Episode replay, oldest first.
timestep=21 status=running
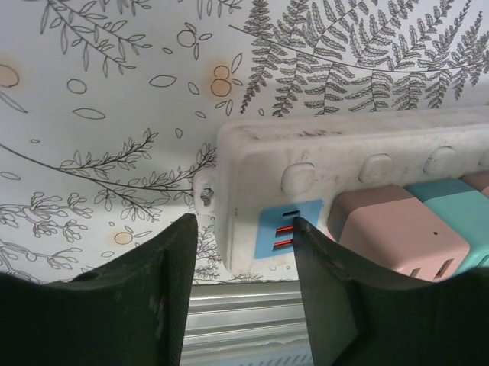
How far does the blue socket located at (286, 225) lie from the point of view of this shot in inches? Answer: 5.6
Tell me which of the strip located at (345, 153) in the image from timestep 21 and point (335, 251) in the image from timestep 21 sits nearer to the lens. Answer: point (335, 251) in the image from timestep 21
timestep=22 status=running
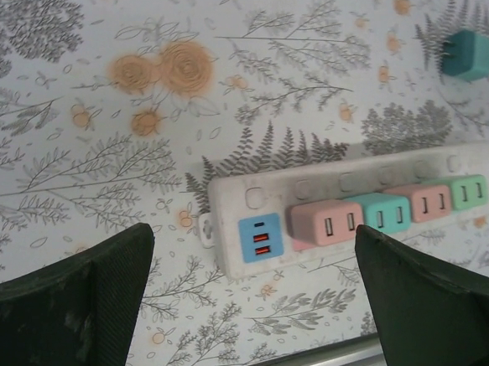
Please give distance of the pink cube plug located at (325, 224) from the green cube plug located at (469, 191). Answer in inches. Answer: 5.4
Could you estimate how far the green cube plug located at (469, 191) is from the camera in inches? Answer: 10.3
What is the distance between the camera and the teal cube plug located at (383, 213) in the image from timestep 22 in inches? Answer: 9.2
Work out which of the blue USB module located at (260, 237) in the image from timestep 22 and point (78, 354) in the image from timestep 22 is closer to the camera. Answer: point (78, 354) in the image from timestep 22
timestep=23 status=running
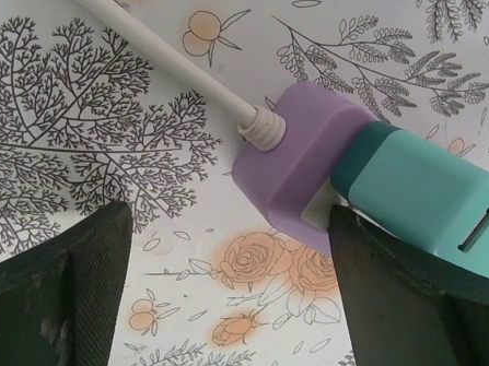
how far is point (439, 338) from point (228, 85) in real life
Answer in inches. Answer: 4.1
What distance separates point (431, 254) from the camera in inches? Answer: 3.8
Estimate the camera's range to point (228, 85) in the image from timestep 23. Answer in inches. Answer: 5.8
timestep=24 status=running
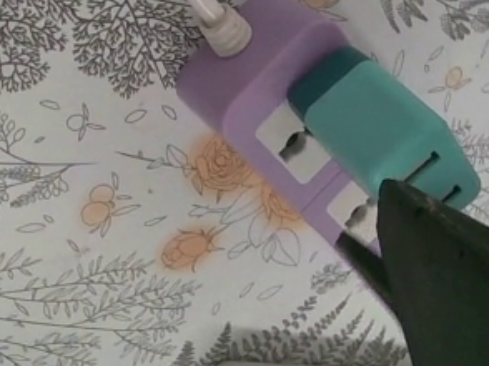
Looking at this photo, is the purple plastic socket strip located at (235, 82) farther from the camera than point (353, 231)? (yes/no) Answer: no
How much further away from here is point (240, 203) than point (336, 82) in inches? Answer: 2.9
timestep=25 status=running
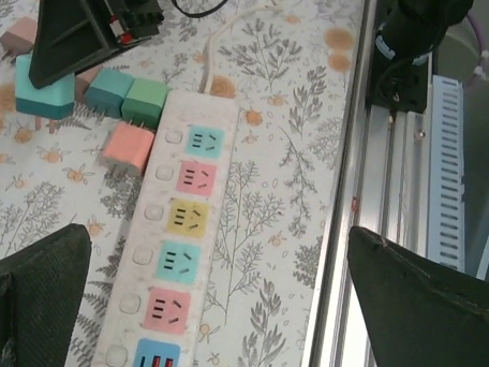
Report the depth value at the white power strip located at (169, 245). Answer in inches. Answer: 14.5
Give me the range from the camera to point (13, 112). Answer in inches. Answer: 17.5
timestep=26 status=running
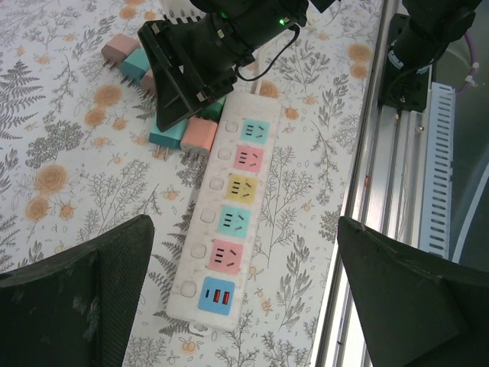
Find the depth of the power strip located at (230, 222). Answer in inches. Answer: 13.8
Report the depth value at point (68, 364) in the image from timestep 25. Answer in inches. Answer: 13.4
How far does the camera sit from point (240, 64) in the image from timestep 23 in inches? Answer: 5.8
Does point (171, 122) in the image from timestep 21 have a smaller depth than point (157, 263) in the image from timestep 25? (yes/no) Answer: yes
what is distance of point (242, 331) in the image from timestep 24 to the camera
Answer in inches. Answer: 11.7
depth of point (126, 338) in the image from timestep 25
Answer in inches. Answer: 12.9
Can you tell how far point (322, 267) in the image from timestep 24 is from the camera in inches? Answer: 11.9
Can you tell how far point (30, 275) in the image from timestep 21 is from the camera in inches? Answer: 6.1
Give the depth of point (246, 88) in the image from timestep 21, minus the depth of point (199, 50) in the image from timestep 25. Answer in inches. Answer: -15.0
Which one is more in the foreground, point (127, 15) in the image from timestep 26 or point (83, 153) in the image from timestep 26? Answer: point (83, 153) in the image from timestep 26
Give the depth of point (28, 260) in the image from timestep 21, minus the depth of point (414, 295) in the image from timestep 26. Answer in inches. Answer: 2.8
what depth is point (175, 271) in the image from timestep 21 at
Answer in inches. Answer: 4.2
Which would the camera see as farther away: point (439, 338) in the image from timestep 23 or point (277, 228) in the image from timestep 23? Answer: point (277, 228) in the image from timestep 23
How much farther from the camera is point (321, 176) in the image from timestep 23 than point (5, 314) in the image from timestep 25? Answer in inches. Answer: 1.8
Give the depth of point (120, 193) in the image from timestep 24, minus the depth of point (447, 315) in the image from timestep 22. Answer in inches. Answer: 5.9
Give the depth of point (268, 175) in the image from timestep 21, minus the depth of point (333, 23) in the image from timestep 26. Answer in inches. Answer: -15.7
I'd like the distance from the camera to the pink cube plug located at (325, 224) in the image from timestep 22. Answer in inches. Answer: 8.6
